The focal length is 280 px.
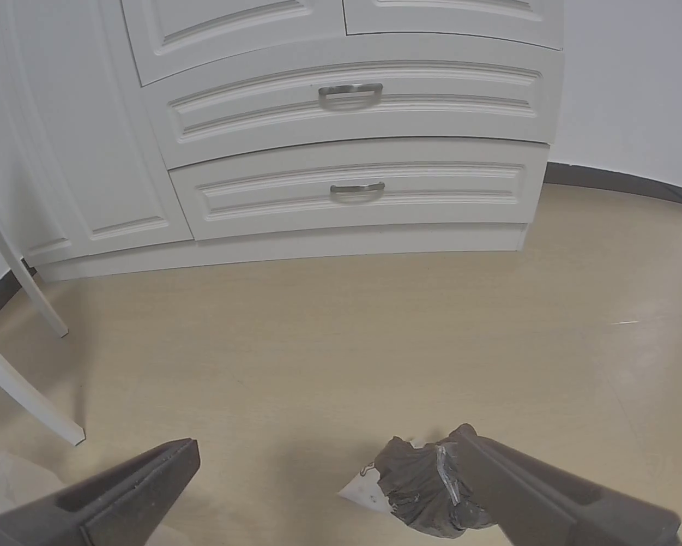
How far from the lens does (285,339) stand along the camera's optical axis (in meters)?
0.47

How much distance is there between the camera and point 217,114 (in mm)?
471

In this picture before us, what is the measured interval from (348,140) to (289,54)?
0.18 meters

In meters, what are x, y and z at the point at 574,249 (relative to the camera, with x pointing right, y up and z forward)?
(0.623, 0.077, 0.638)

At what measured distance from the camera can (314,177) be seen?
0.55 meters

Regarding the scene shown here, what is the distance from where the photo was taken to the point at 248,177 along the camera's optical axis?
0.55 m

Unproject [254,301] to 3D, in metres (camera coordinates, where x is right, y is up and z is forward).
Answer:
(-0.178, -0.057, 0.567)

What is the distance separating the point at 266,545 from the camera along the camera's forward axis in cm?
21.8

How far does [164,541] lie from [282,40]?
2.447 ft

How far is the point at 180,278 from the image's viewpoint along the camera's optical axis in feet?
2.19

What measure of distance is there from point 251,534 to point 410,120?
2.140ft

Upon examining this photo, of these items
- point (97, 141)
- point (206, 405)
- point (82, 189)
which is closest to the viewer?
point (206, 405)

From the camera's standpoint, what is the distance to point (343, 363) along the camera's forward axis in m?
0.42

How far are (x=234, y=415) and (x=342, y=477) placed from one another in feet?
0.58

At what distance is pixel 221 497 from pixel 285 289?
402 mm

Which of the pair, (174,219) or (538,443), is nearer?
(538,443)

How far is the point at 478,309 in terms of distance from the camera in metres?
0.49

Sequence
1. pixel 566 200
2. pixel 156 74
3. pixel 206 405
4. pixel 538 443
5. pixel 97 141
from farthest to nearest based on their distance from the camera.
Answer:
pixel 566 200, pixel 97 141, pixel 156 74, pixel 206 405, pixel 538 443

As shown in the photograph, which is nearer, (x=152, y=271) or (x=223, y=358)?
(x=223, y=358)

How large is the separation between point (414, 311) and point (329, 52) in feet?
1.54

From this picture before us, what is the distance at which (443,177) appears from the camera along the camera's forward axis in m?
0.54

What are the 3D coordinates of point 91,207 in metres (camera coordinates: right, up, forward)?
(-0.648, 0.191, 0.578)

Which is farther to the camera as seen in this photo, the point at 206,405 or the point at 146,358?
the point at 146,358
